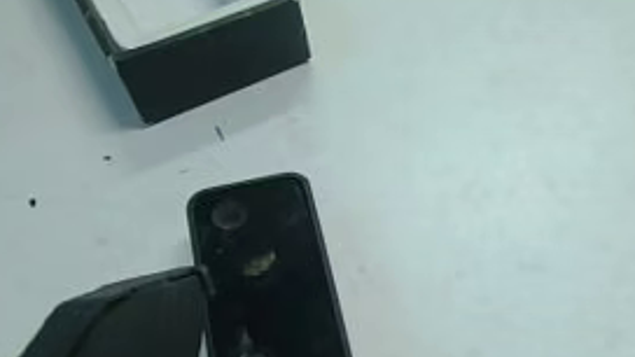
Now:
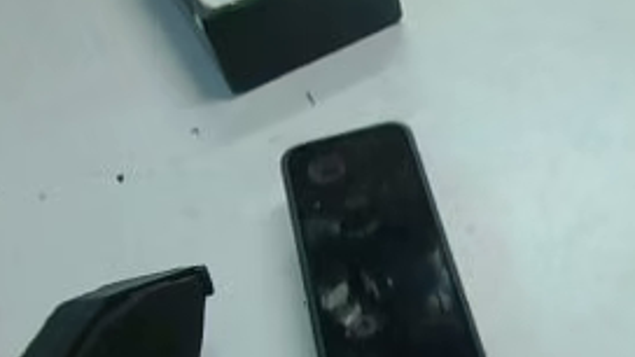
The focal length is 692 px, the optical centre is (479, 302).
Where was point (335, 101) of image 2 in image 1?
[242, 138]
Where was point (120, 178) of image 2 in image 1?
[32, 202]
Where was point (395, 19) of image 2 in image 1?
[304, 59]
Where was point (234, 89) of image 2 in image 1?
[146, 120]
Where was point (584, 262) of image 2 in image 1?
[458, 305]
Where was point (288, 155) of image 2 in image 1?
[194, 199]
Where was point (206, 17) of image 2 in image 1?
[119, 59]
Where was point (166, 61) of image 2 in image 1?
[80, 84]
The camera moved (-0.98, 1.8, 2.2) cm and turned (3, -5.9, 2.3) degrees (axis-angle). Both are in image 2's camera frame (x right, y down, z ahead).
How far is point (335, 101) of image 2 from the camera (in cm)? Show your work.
In image 1: (242, 138)
Lens distortion: small
With the camera's turn undone = (242, 138) rotated by (-3, 5.9, -2.3) degrees = (316, 188)
Disparity in y = 188 - 101 = 87 px
Pixels from centre = 188 - 302 = -114 px
Depth = (focal length * move down - pixels from centre * move ahead) / disparity = (692 * 1.8 - (-114) * 2.2) / 87 = (1245.6 - (-250.8)) / 87 = 1496.4 / 87 = 17.2 cm
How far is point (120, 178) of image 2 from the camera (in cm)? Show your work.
In image 1: (32, 202)
Lens distortion: small
With the camera's turn undone = (32, 202) rotated by (-3, 5.9, -2.3) degrees = (126, 259)
Disparity in y = 259 - 178 = 81 px
Pixels from centre = 259 - 302 = -43 px
Depth = (focal length * move down - pixels from centre * move ahead) / disparity = (692 * 1.8 - (-43) * 2.2) / 81 = (1245.6 - (-94.6)) / 81 = 1340.2 / 81 = 16.5 cm
